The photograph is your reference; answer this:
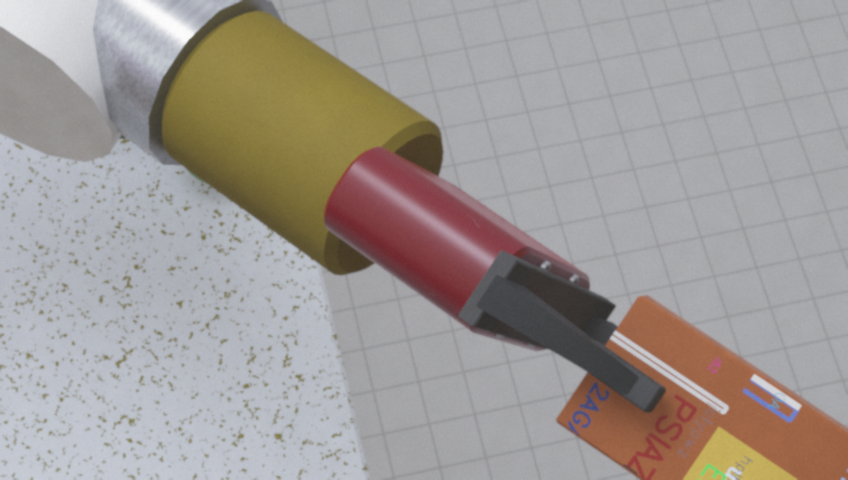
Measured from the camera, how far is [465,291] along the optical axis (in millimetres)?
517

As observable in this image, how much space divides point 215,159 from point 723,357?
0.583 ft

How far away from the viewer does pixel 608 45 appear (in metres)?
1.905

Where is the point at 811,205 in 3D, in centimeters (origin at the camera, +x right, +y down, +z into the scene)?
(39.3, -3.5, 182.6)

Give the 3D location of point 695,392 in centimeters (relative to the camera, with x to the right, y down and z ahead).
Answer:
(7.6, 4.3, 50.3)

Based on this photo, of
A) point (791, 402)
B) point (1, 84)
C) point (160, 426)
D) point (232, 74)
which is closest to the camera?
point (791, 402)

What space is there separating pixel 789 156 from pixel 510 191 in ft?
0.957

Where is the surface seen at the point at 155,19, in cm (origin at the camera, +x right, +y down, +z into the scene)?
(-8.6, -7.1, 57.9)

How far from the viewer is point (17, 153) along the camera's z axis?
881 millimetres

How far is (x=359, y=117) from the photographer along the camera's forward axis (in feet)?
1.840

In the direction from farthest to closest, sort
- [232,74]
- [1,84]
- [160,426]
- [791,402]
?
[160,426] > [1,84] > [232,74] > [791,402]

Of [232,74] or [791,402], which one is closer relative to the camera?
[791,402]

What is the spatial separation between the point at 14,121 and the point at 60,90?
1.90 inches

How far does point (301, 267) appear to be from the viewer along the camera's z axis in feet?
2.814

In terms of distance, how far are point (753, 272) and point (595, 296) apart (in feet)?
4.062

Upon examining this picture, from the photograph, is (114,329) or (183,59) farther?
(114,329)

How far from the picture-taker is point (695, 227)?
71.33 inches

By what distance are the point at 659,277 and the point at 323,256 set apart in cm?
124.9

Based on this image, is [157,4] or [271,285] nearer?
[157,4]

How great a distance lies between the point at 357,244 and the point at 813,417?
14.1 centimetres

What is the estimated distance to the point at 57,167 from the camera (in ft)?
2.882

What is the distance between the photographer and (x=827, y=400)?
1.733 metres

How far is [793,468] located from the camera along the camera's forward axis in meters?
0.498
